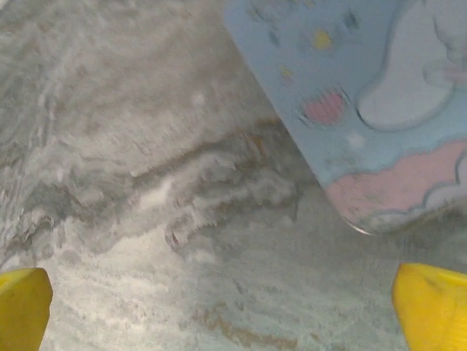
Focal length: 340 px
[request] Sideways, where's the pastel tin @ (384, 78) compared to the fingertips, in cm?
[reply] 5.9 cm to the right.
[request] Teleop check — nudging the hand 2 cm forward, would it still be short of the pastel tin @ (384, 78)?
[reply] Yep.
